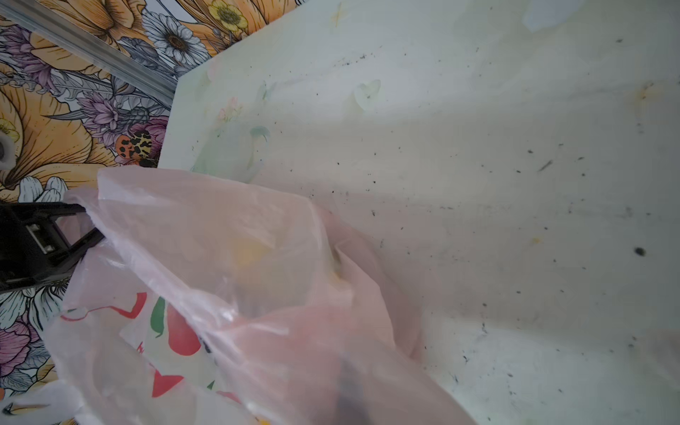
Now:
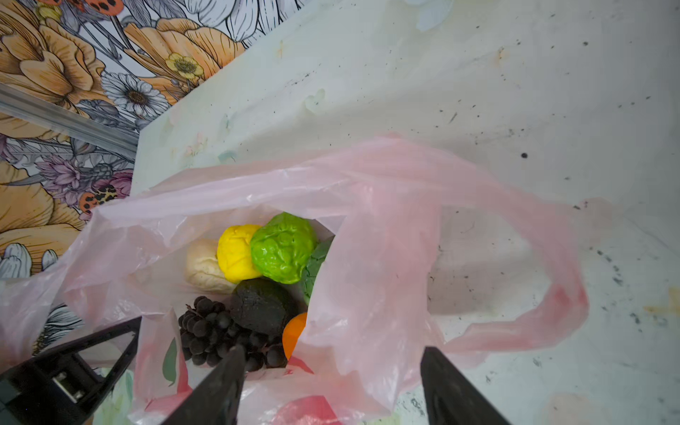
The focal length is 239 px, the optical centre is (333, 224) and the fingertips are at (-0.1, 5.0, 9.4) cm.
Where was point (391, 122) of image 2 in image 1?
[457, 148]
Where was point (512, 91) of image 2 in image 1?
[646, 150]
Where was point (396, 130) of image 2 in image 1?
[461, 160]
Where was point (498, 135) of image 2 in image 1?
[606, 211]
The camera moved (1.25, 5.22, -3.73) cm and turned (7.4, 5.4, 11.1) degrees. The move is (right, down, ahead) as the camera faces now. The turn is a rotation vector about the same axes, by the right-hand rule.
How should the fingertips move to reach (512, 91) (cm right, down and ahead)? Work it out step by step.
Match in image 1: (646, 150)
Lens distortion: small
Corrected for the turn = (646, 150) rotated by (-7.4, -5.4, -11.1) degrees = (567, 140)
Shift in x = 567 - 512 = 55 px
Pixels from centre = 567 - 333 = 234 px
Depth = (focal length * move right - pixels from centre * move ahead) / shift = (239 * 1.25 - 234 * (-3.73)) / 55 = (298.75 - (-872.82)) / 55 = 1171.57 / 55 = 21.3 cm
Right of the camera ~ 16.0 cm
Down from the camera ~ -11.2 cm
Offset = (right, down, depth) - fingertips = (16.0, -11.2, 21.3) - (-0.1, 5.0, 9.4) = (16.1, -16.2, 11.9) cm
Between the fingers? no
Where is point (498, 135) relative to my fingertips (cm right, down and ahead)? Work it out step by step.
Match in image 1: (606, 211)
Lens distortion: small, but non-square pixels can throw off triangulation
Depth by eye ~ 20.4 cm
Right of the camera ~ 14.2 cm
Down from the camera ~ -7.2 cm
Offset = (right, down, depth) - fingertips = (14.2, -7.2, 20.4) - (-0.1, 5.0, 9.4) = (14.3, -12.2, 11.0) cm
Between the fingers? no
